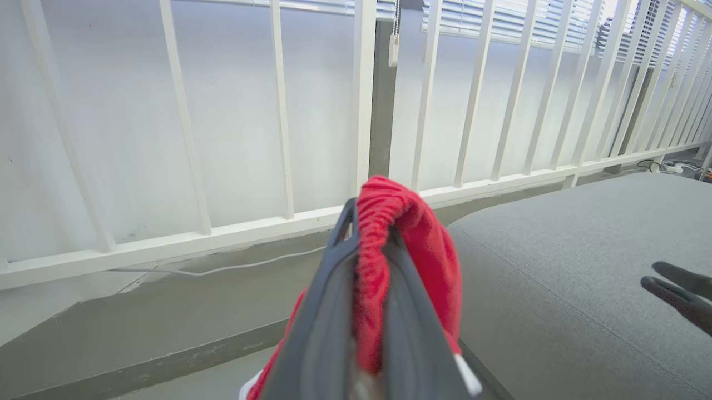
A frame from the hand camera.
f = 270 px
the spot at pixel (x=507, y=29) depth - 37 in
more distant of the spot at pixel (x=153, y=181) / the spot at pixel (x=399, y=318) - The spot at pixel (x=153, y=181)
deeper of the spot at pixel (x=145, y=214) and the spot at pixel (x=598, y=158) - The spot at pixel (x=598, y=158)
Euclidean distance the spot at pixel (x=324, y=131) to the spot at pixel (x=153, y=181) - 20 in
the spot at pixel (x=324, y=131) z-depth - 36 in
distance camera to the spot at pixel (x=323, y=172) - 38 in
